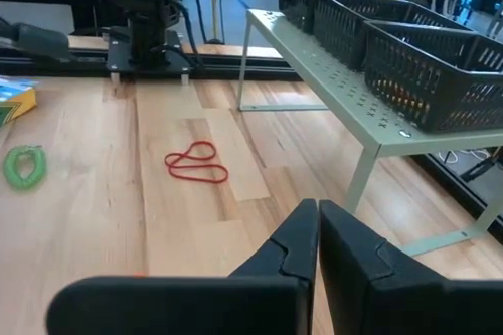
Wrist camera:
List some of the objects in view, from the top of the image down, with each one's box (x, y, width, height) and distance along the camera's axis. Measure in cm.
1. red rubber band: [164, 141, 65, 43]; 39.5 cm
2. green coiled ring: [3, 146, 44, 44]; 32.6 cm

